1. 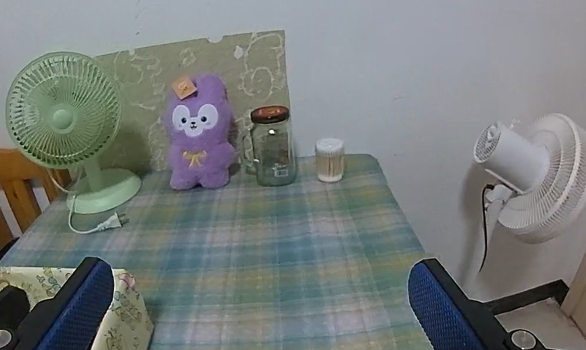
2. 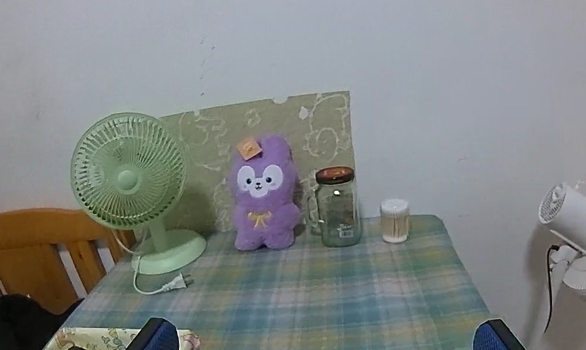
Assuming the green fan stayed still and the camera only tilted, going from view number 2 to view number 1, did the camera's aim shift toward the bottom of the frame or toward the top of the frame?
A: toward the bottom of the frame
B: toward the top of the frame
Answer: A
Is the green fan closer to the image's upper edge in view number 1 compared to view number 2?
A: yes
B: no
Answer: A
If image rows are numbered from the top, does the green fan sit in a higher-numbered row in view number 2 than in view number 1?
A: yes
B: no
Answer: A
